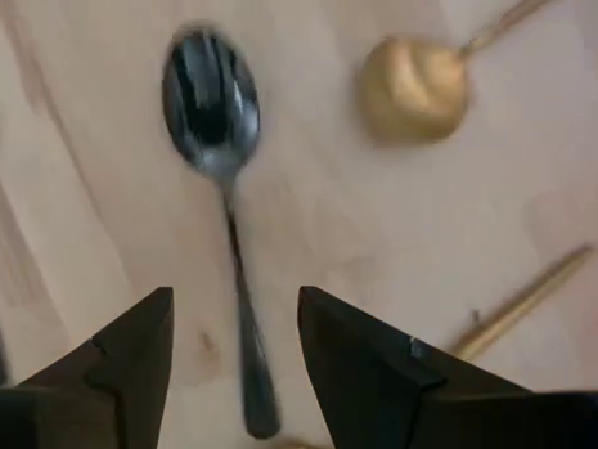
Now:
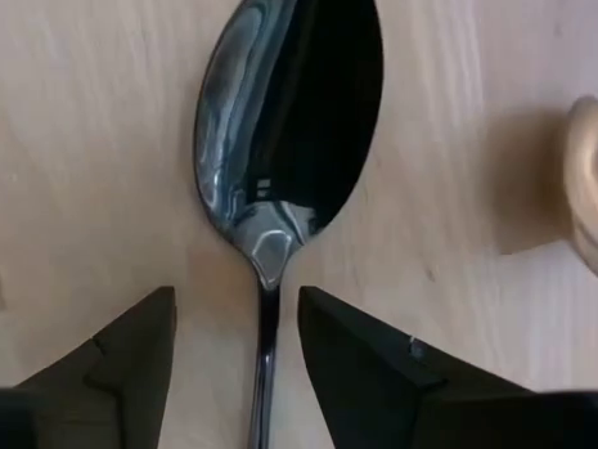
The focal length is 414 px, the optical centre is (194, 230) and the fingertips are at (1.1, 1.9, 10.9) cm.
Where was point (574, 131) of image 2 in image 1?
[390, 56]
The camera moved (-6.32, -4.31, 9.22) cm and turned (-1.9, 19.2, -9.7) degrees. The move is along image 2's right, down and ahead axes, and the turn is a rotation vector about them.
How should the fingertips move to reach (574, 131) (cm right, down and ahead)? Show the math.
In image 1: (390, 56)
Lens distortion: small
With the camera's turn undone = (390, 56) rotated by (1.9, -19.2, 9.7) degrees = (265, 80)
Disparity in x = 265 - 574 = -309 px
Pixels from centre = 265 - 194 = 71 px
Depth = (focal length · move right - pixels from centre · move ahead) / disparity = (414 · (-6.32) - 71 · 9.22) / (-309) = (-2616.48 - 654.62) / (-309) = -3271.1 / (-309) = 10.6 cm
Right of the camera ≈ 9.9 cm
Down from the camera ≈ -2.6 cm
From the fingertips = (right, down, depth) - fingertips = (9.9, -2.6, 10.6) - (1.1, 1.9, 10.9) = (8.8, -4.5, -0.3) cm
Between the fingers? no
